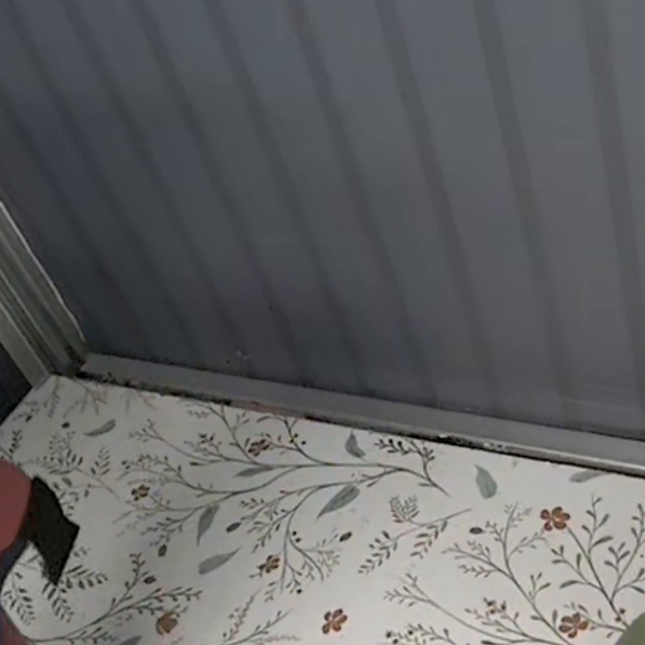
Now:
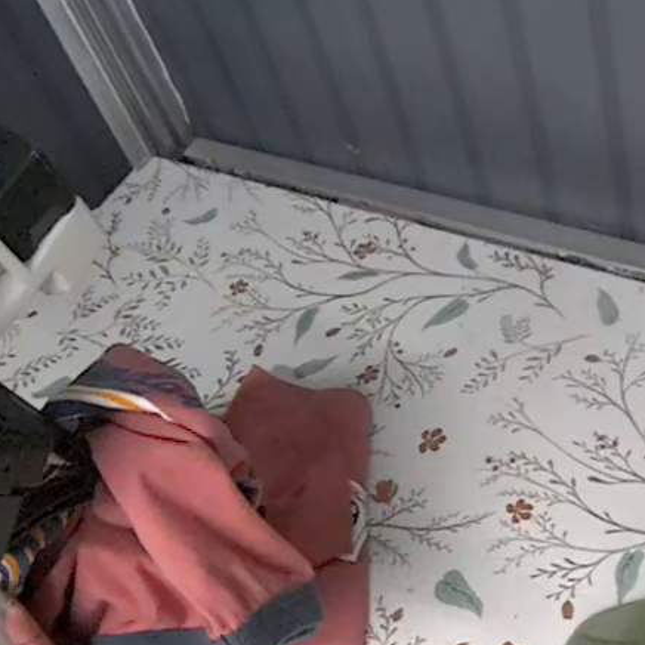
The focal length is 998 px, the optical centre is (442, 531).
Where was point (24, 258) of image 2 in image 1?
moved
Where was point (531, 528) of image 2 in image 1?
out of view
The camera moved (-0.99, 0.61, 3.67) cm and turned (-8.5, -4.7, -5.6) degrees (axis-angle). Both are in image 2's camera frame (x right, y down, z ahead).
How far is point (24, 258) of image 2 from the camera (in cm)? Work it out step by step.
Same point in image 1: it moved, so can't triangulate
Estimated depth ≈ 33.3 cm
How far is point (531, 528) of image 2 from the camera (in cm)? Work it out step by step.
Same point in image 1: out of view, so can't triangulate
Estimated depth ≈ 51.9 cm
